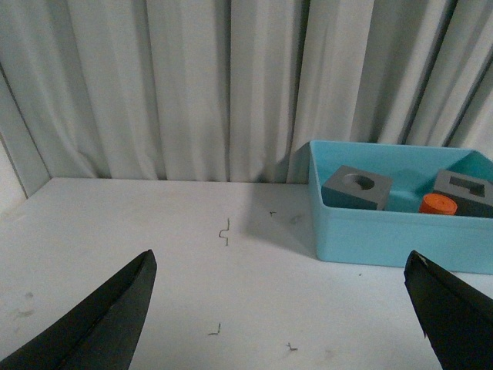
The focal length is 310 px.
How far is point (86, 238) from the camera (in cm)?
50.5
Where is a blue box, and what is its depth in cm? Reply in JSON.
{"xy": [385, 243], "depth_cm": 42.8}
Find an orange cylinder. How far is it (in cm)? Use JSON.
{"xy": [438, 203], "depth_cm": 45.6}
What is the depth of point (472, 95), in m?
0.55
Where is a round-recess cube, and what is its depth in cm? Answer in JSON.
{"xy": [356, 187], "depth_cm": 49.5}
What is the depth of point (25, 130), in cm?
58.7
